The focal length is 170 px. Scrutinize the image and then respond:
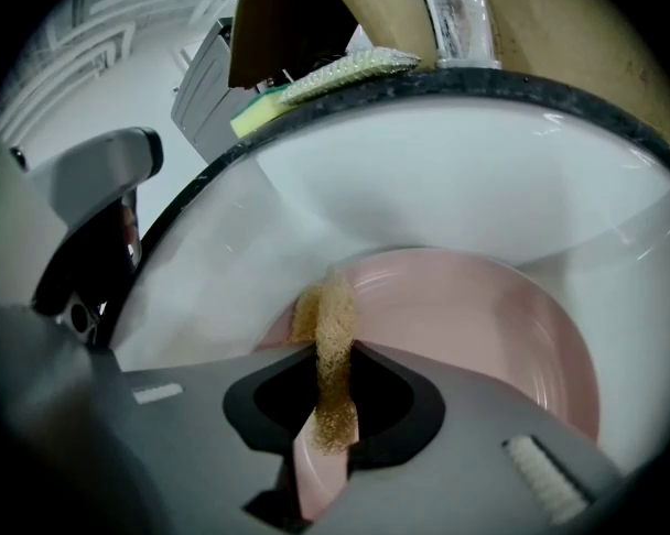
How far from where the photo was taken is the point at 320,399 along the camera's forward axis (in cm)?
9.0

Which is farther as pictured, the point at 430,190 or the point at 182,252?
the point at 182,252

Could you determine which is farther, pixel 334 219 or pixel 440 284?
pixel 334 219

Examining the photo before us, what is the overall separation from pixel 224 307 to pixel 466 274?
224 millimetres

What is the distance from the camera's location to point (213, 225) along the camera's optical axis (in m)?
0.145

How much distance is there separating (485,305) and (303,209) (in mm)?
204

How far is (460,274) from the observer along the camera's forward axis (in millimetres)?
124

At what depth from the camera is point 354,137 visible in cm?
10.1

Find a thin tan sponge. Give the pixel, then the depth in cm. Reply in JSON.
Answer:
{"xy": [332, 342], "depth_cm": 9.2}

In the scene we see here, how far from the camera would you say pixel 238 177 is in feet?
0.506

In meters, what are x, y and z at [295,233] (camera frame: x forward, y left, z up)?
(0.186, 0.045, 0.038)

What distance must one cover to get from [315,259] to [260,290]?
0.220ft

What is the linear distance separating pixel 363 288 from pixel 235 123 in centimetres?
20.5

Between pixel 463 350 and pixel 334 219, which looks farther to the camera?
pixel 334 219

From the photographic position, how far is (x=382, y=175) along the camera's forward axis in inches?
4.53

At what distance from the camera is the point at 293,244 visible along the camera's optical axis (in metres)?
0.183

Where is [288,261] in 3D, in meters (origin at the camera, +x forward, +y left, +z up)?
(0.177, 0.051, 0.006)

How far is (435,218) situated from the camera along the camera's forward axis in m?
0.119
